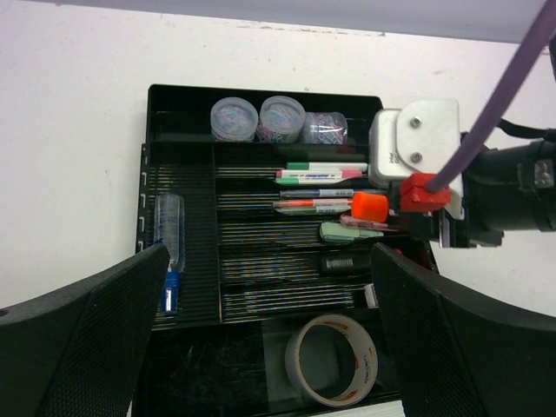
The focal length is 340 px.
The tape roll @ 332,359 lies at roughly 37.0 centimetres from the camera.
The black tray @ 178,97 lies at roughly 44.5 centimetres from the camera.
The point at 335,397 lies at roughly 34.6 centimetres from the camera.
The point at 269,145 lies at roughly 43.3 centimetres from the camera.
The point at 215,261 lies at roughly 38.5 centimetres from the camera.
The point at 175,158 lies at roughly 42.1 centimetres from the camera.
